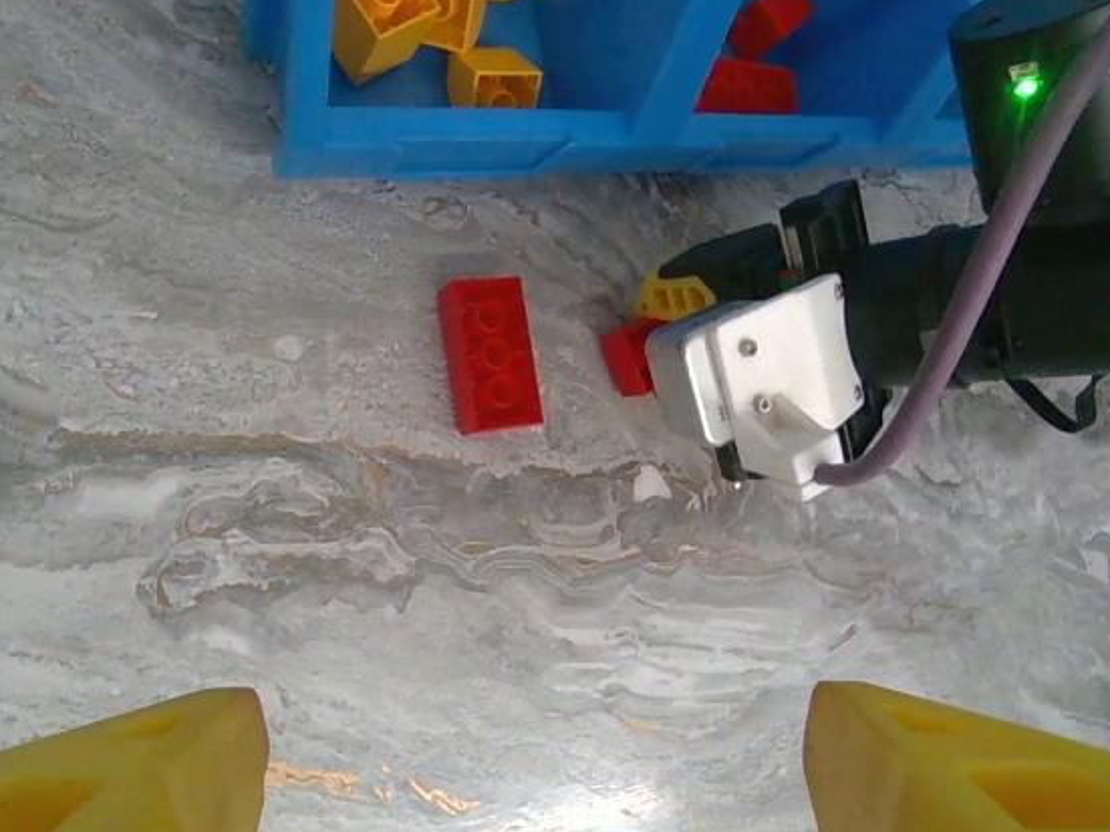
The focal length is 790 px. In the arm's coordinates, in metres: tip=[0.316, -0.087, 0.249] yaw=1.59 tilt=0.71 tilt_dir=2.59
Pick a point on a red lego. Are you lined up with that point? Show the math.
Red lego: at (482, 311)
Spot straight below the gripper: (277, 600)
Gap right in the picture: about 0.076 m
Gap up in the picture: about 0.119 m
Picture right, in the arm's axes = (cos(yaw), sin(yaw)) = (cos(1.59), sin(1.59)) = (-0.019, 1.000)
Picture up, in the arm's axes = (-sin(yaw), cos(yaw)) = (-1.000, -0.019)
Move = gap right * picture right + gap up * picture up = 0.076 * (-0.019, 1.000) + 0.119 * (-1.000, -0.019) = (-0.120, 0.074) m
New position = tip + move = (0.316, -0.087) + (-0.120, 0.074) = (0.196, -0.013) m
Distance to move = sqrt((-0.120)^2 + 0.074^2) = 0.141 m
Lined up (within 0.02 m)? 0.141 >= 0.02, so no
